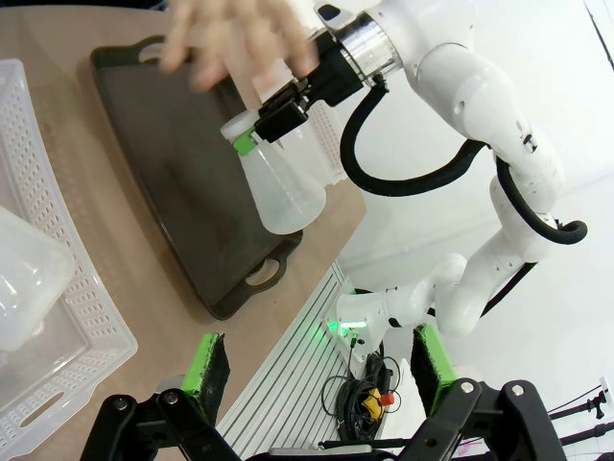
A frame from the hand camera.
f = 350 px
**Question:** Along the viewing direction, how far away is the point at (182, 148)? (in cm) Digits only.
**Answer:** 47.3

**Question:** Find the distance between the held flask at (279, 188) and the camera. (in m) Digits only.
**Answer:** 0.454

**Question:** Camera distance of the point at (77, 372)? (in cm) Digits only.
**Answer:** 24.2

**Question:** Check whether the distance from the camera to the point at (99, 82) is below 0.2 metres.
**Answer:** No

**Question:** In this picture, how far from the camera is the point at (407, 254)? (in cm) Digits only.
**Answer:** 178.0

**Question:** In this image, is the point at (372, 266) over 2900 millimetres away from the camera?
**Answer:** No

